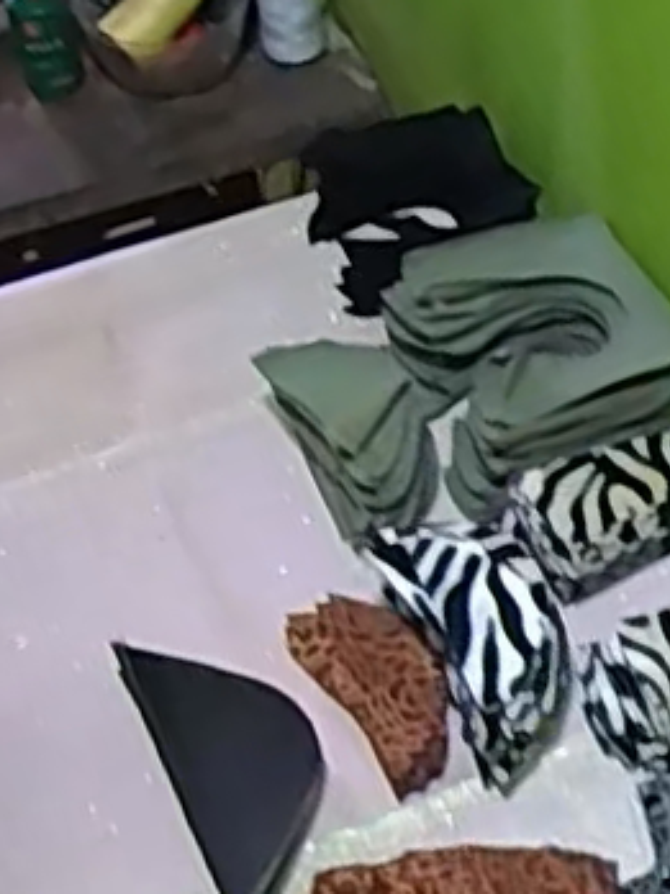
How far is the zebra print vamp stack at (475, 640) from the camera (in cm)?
69.3
